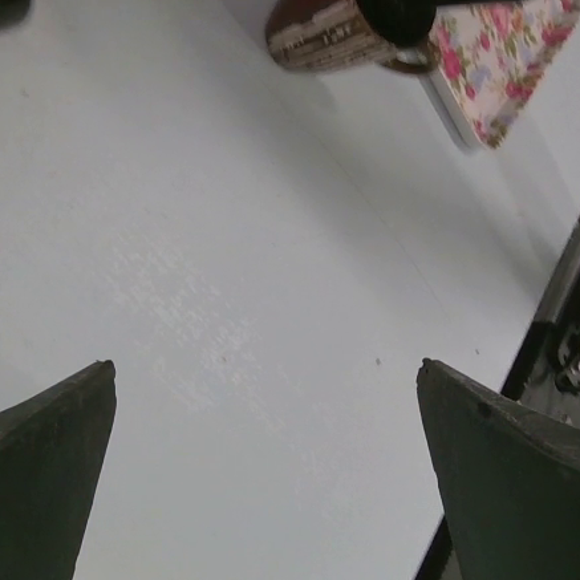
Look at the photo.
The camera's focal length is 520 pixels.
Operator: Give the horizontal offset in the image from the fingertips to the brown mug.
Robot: 0.029 m right
